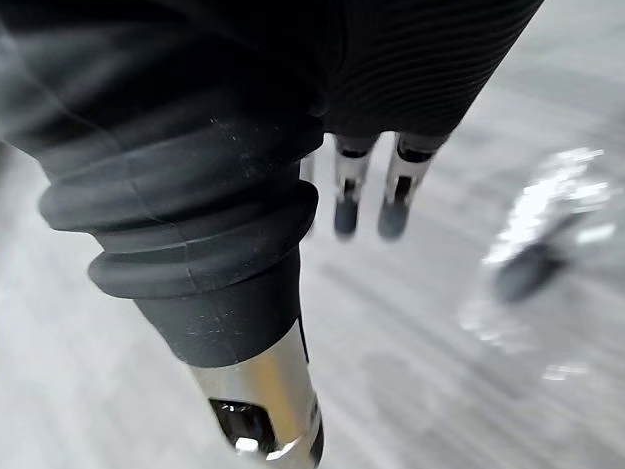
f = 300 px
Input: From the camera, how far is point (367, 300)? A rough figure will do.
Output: 59 centimetres
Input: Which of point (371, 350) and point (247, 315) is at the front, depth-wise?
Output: point (247, 315)
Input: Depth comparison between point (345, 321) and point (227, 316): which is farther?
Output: point (345, 321)
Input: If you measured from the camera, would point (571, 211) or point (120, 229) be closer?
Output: point (120, 229)
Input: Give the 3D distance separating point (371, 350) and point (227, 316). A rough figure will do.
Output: 55 centimetres
